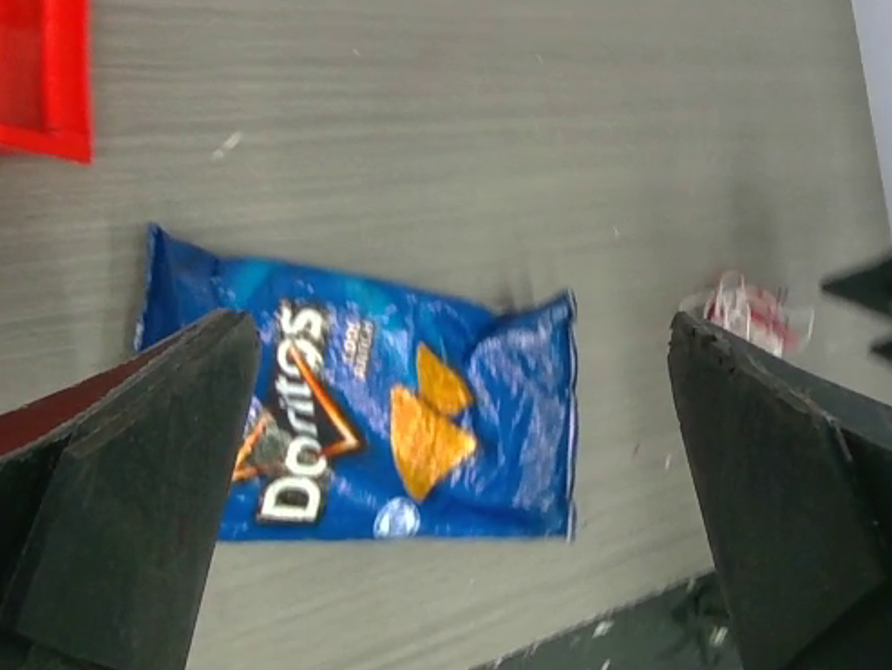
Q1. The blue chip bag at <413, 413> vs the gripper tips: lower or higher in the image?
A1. lower

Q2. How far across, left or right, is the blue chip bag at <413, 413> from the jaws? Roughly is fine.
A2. 4 centimetres left

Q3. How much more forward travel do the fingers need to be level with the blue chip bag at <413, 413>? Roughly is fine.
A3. 13 centimetres

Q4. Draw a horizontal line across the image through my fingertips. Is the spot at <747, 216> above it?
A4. yes

